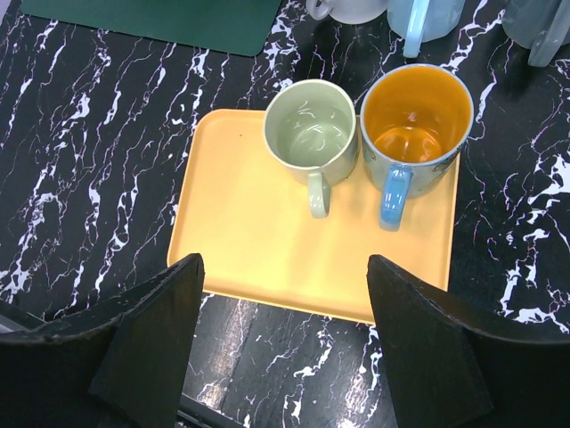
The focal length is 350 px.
Seen from the wrist camera, is moving the upright green mug @ (312, 134) toward the orange-lined mug @ (416, 116) a move to the right or to the left?
Right

right or left: where does the yellow tray @ (249, 241) have to go to get to the orange-lined mug @ (416, 116)?
Right

The orange-lined mug @ (416, 116) won't move. To reach it, does the yellow tray @ (249, 241) go up or down in the image?
Up

In this photo, would you say the yellow tray @ (249, 241) is down or up from the upright green mug @ (312, 134)?
Down

